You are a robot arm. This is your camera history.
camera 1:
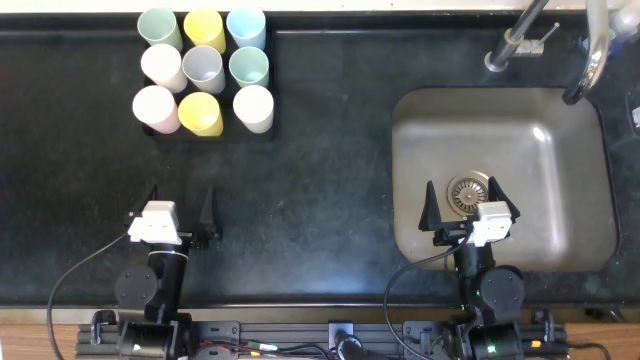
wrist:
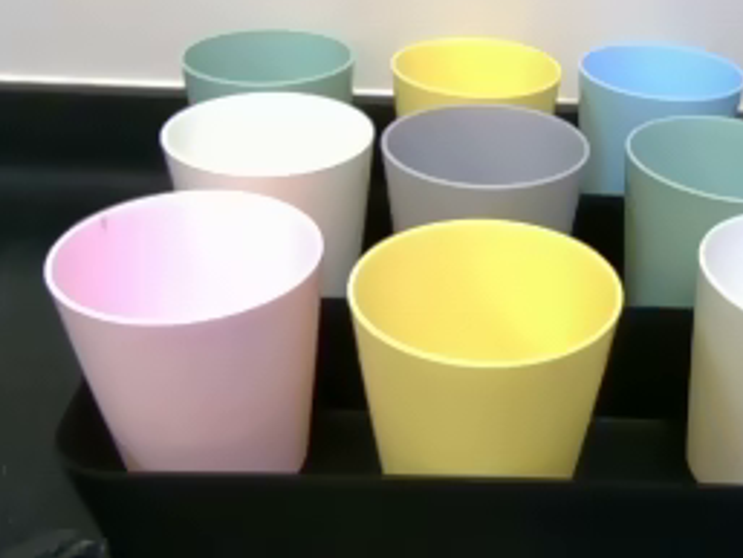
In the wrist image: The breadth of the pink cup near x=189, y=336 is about 66 millimeters.
